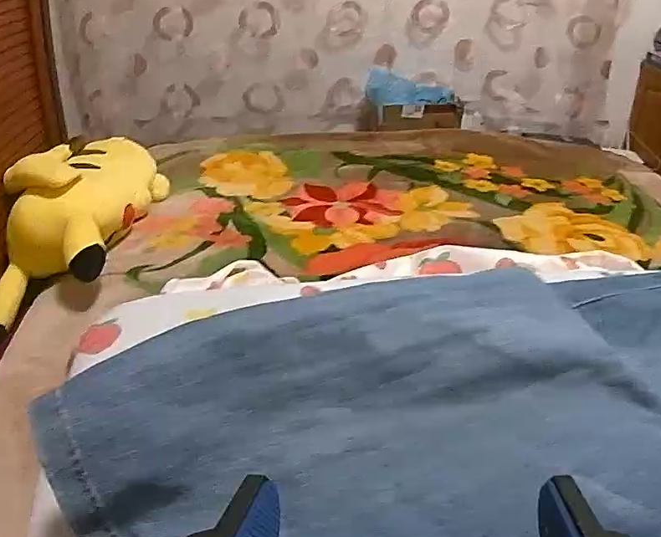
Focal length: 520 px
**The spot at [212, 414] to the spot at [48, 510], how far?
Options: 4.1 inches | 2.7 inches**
4.1 inches

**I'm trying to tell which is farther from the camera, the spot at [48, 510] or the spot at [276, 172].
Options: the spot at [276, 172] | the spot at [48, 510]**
the spot at [276, 172]

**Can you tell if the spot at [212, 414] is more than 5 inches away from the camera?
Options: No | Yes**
Yes

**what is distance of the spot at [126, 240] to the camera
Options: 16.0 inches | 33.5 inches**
33.5 inches

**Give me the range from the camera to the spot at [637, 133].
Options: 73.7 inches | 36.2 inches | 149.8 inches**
73.7 inches

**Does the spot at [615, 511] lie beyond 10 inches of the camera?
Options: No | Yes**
No

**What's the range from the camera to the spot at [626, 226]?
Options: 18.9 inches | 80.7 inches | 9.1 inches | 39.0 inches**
39.0 inches

